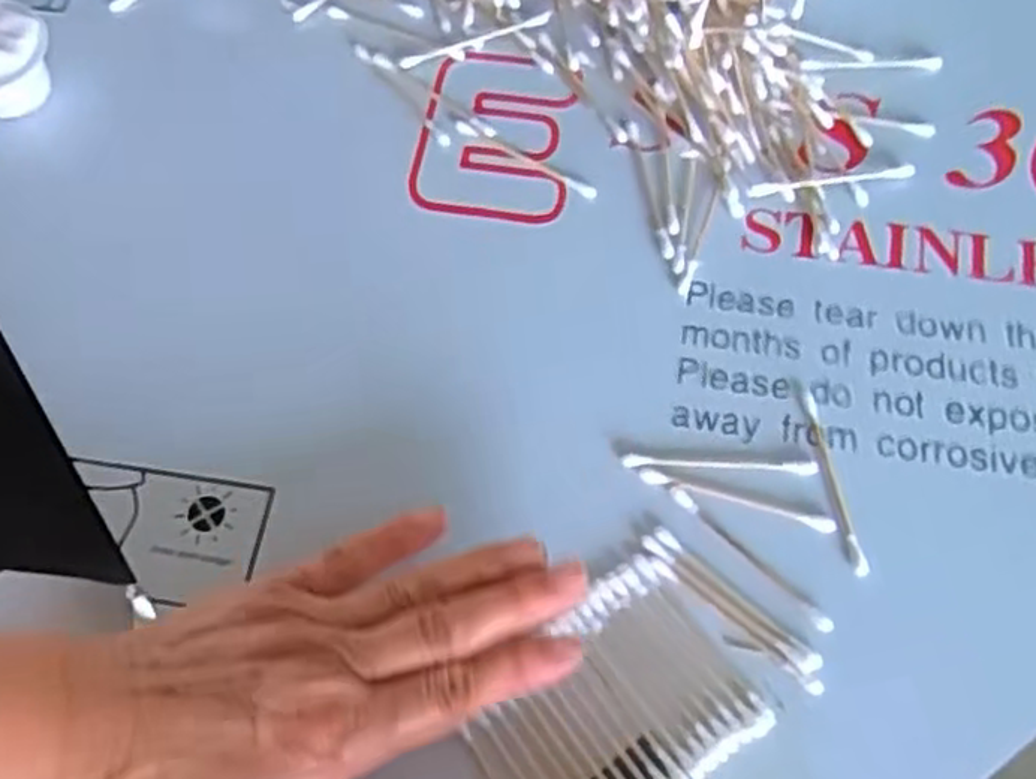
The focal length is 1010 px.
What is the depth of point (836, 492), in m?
0.38
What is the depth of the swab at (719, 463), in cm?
38.9
